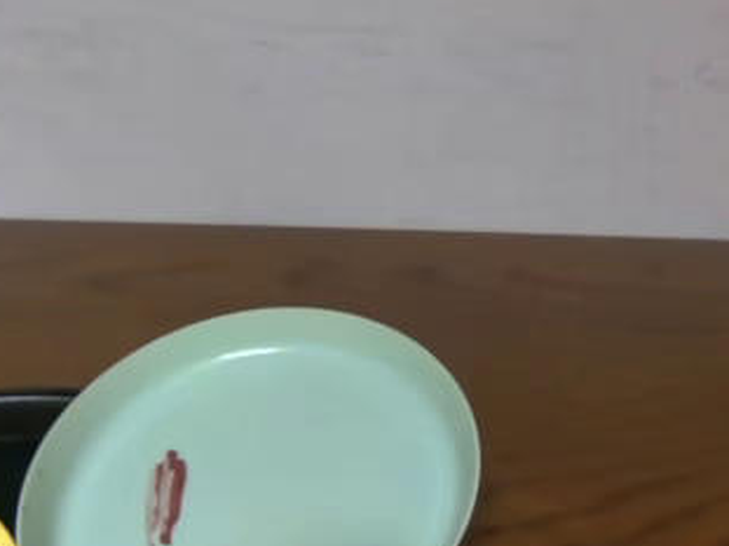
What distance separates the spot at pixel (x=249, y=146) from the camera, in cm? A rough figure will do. 59
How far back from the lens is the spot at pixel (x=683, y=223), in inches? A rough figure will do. 27
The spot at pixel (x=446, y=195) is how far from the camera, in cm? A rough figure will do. 63
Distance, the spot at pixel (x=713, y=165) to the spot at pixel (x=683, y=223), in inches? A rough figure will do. 2
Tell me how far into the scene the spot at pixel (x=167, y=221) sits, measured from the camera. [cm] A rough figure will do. 61
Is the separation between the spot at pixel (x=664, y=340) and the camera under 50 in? yes
